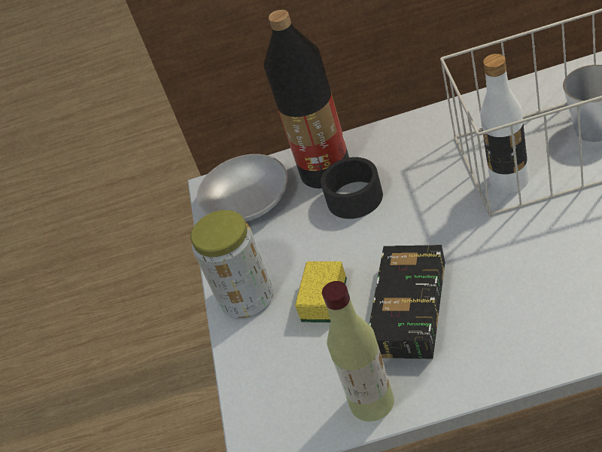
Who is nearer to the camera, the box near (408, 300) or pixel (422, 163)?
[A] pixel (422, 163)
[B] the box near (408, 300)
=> B
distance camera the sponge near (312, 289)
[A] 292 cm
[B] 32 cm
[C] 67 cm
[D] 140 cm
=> D
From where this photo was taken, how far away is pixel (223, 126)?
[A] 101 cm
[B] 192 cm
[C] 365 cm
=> B
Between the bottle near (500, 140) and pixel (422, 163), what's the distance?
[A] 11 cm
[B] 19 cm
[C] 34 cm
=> B
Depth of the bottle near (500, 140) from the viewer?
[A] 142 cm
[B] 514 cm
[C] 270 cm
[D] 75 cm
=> A
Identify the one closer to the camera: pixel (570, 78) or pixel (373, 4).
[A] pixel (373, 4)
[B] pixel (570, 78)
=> B
